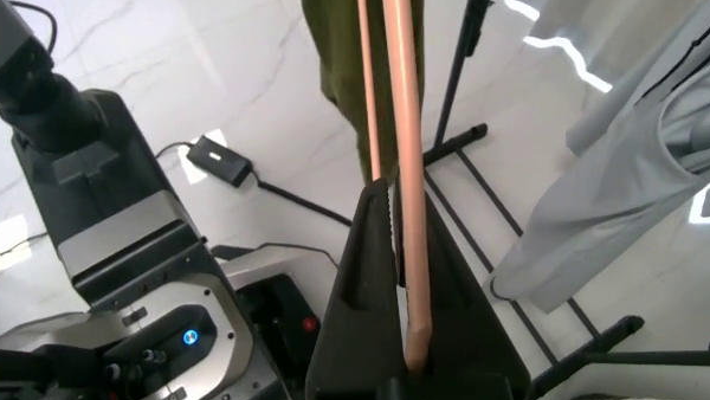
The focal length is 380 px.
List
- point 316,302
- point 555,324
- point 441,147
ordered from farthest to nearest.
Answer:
point 441,147
point 555,324
point 316,302

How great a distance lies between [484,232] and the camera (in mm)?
1168

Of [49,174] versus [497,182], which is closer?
[49,174]

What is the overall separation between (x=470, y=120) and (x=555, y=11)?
1.634ft

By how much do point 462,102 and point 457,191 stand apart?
34.8 centimetres

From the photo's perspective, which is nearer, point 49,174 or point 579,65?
point 49,174

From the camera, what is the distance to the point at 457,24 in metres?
1.492

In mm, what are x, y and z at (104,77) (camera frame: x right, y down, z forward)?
(-944, -462, 1424)

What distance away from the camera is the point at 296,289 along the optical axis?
2.892 feet

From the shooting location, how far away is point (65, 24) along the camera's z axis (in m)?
1.528

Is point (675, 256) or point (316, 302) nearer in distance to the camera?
point (316, 302)

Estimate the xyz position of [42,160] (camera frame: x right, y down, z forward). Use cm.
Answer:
(-40.8, -5.2, 49.2)

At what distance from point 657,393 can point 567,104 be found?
92.0cm

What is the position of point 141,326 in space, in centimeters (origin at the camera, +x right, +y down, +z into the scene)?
(-24.4, 14.4, 43.3)

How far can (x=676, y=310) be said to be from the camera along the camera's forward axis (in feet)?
3.465

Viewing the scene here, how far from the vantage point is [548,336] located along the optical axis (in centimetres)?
104.2

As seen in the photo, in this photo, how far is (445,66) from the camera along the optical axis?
4.640 feet

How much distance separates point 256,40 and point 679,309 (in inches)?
66.01

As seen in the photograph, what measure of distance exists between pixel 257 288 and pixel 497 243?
0.714 meters

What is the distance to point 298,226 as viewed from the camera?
119.8 centimetres

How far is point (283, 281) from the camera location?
89.0 cm

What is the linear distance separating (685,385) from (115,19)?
229.4cm

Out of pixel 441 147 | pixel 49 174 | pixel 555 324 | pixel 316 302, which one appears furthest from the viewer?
pixel 441 147
